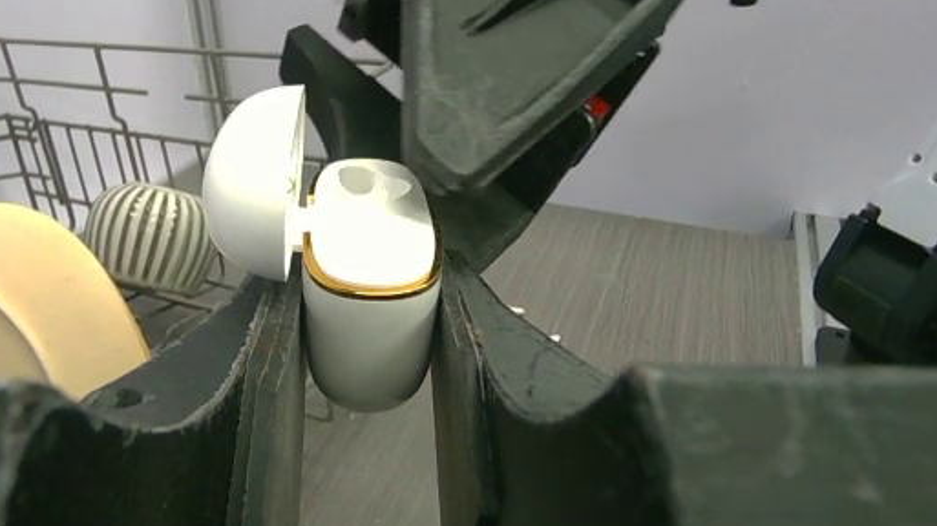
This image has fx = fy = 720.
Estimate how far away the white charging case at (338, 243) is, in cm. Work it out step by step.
True span ~ 5.7 cm
Endpoints: (240, 106), (426, 366)
Span in the image = sqrt((426 - 240)**2 + (366 - 106)**2) = 320 px
Distance from the camera = focal length * true span / span in the image = 720 * 5.7 / 320 = 12.8 cm
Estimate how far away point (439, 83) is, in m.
0.125
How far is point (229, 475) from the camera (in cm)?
6.4
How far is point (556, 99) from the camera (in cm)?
12.9
